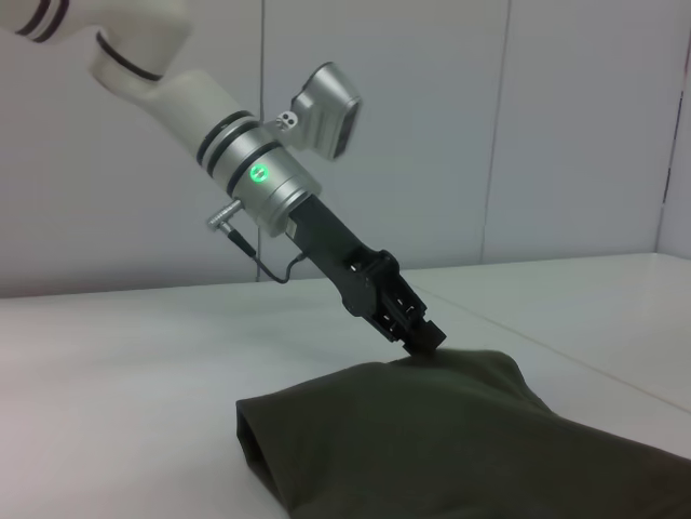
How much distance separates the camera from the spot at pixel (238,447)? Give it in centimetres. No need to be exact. about 45 cm
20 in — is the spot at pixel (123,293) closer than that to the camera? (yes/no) no
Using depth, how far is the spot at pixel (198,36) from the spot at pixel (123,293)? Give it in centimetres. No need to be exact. about 33 cm
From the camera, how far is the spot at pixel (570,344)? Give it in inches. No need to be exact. about 28 in
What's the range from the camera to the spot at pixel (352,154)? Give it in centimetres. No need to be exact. about 95 cm
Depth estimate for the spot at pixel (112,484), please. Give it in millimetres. about 401 mm
